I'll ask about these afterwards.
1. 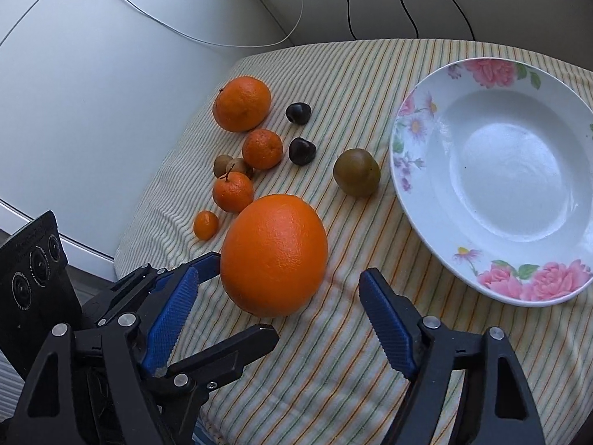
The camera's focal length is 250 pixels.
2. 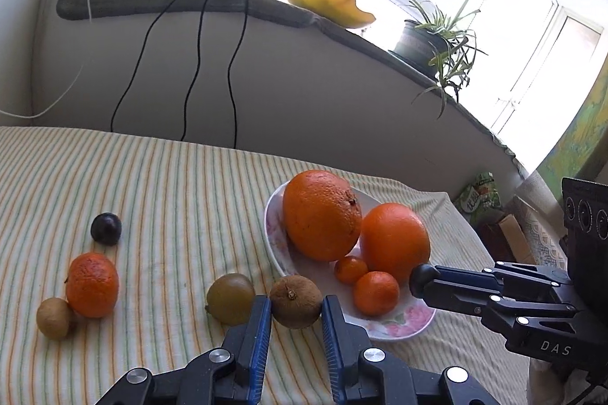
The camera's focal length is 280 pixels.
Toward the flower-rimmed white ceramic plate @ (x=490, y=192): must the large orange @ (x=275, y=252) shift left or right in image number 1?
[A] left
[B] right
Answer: B
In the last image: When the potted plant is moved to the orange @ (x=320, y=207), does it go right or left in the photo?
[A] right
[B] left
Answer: B
